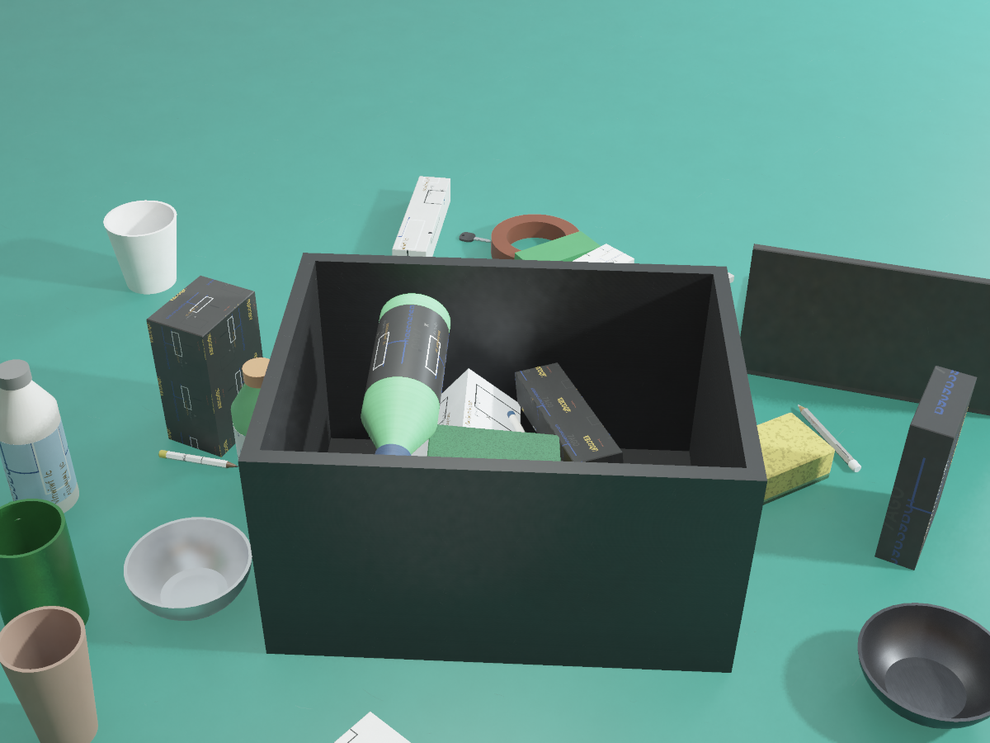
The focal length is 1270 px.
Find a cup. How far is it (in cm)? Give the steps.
Pixel: (147, 252)
Edge pixels: (140, 201), (140, 293)
Apparent size = 293 - 201 = 92 px
Actual size ≈ 11.3 cm
Distance = focal length · actual size / apparent size = 1270 · 11.3 / 92 = 156.0 cm
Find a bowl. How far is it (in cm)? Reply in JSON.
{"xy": [188, 568], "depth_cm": 116.7}
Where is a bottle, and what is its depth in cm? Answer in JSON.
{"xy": [33, 440], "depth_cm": 116.7}
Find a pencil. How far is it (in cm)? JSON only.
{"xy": [830, 439], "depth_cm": 131.8}
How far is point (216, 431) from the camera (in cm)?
127.7
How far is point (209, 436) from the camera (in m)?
1.286
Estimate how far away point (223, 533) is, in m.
1.163
